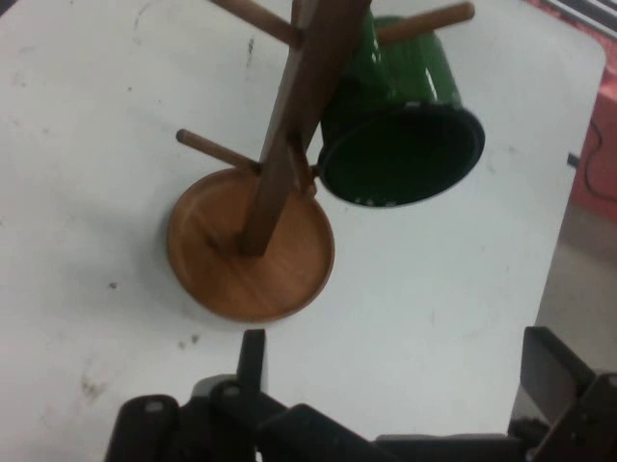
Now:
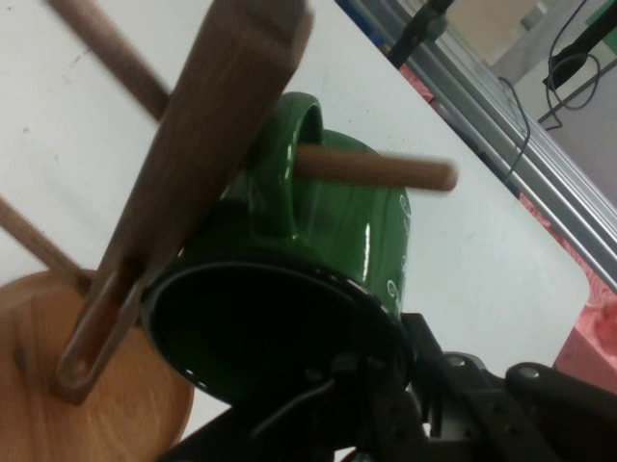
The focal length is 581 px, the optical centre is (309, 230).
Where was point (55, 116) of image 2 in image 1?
[147, 73]
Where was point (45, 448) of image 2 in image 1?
[253, 287]
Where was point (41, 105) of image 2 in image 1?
[134, 68]
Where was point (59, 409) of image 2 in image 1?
[250, 262]
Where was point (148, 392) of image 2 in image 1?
[300, 235]
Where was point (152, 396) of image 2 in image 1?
[304, 237]
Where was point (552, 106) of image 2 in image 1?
out of view
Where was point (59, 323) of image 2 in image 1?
[224, 211]
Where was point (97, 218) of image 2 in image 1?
[211, 135]
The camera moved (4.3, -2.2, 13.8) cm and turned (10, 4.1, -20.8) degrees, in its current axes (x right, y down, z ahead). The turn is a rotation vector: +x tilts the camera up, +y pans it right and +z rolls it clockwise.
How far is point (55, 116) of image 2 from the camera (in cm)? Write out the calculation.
In image 1: (147, 73)
Lens distortion: small
Corrected for the turn = (147, 73) rotated by (-10, -4.1, 20.8) degrees = (157, 121)
Disparity in x = 157 - 55 = 102 px
Pixels from centre = 157 - 309 = -152 px
Depth = (focal length · move right - pixels from centre · move ahead) / disparity = (581 · 4.3 - (-152) · 13.8) / 102 = (2498.3 - (-2097.6)) / 102 = 4595.9 / 102 = 45.1 cm
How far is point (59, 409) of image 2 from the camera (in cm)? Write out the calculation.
In image 1: (250, 262)
Lens distortion: small
Corrected for the turn = (250, 262) rotated by (-10, -4.1, 20.8) degrees = (180, 333)
Disparity in x = 180 - 59 = 121 px
Pixels from centre = 180 - 309 = -129 px
Depth = (focal length · move right - pixels from centre · move ahead) / disparity = (581 · 4.3 - (-129) · 13.8) / 121 = (2498.3 - (-1780.2)) / 121 = 4278.5 / 121 = 35.4 cm
